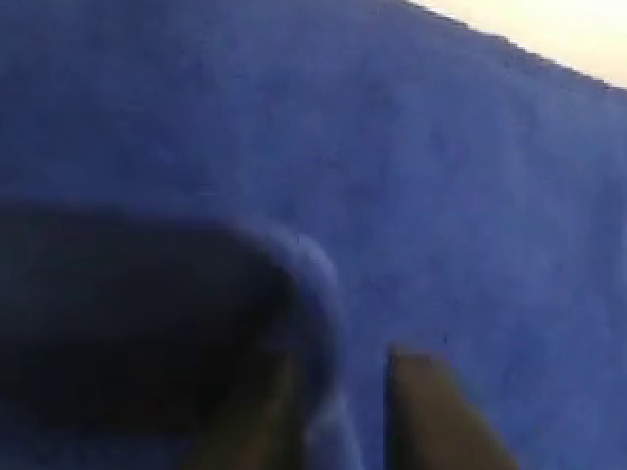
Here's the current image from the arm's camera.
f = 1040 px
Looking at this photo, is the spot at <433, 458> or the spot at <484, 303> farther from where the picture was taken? The spot at <484, 303>
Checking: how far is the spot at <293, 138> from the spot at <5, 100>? 6.3 centimetres
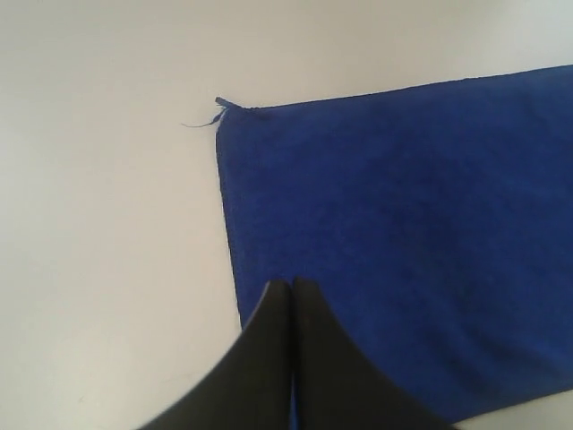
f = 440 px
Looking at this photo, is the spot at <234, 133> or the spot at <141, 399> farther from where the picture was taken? The spot at <234, 133>
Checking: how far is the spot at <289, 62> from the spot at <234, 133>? 10.6 centimetres
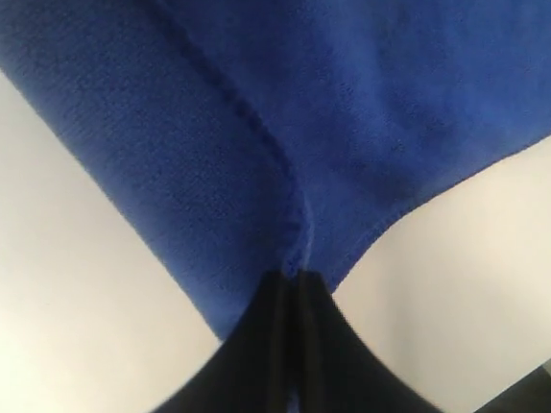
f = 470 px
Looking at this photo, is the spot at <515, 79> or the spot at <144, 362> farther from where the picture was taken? The spot at <515, 79>
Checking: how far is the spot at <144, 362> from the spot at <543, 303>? 24.1 centimetres
